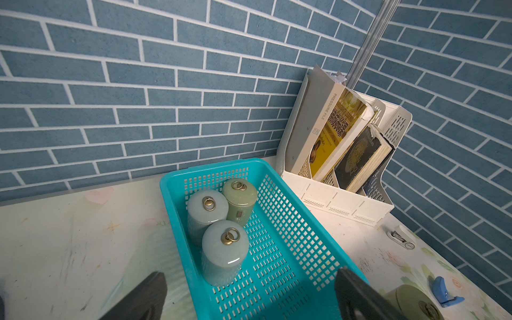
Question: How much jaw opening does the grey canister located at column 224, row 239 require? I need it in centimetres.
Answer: 7.2 centimetres wide.

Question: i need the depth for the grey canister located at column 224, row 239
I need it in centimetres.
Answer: Its depth is about 29.9 centimetres.

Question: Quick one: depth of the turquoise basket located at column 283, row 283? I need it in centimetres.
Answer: 36.7 centimetres or so.

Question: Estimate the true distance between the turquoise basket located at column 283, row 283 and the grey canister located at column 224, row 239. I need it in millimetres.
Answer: Best guess: 170 millimetres.

